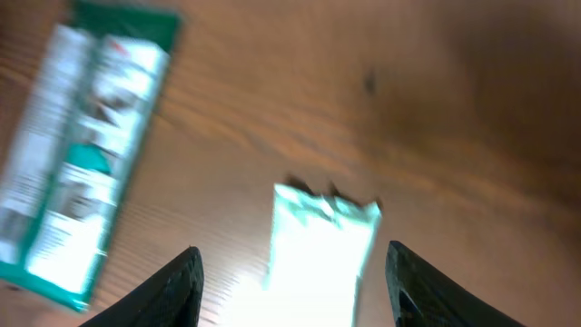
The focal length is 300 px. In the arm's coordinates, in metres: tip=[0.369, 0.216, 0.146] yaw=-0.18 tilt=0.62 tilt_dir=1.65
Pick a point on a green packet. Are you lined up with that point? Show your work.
Green packet: at (97, 84)
Spot straight below the gripper: (322, 235)
Offset right in the picture ≈ -0.217 m
Offset up in the picture ≈ 0.140 m
Picture right, in the arm's axes = (cos(yaw), sin(yaw)) = (cos(-0.18), sin(-0.18)) = (0.984, -0.179)
Picture up, in the arm's axes = (-sin(yaw), cos(yaw)) = (0.179, 0.984)
Move = offset right * picture right + offset up * picture up = -0.217 * (0.984, -0.179) + 0.140 * (0.179, 0.984) = (-0.188, 0.177) m
Goal = tip + move = (0.369, 0.216) + (-0.188, 0.177) = (0.181, 0.393) m
Length of the move = sqrt((-0.188)^2 + 0.177^2) = 0.258 m
Lined up (within 0.02 m)? 0.258 >= 0.02, so no
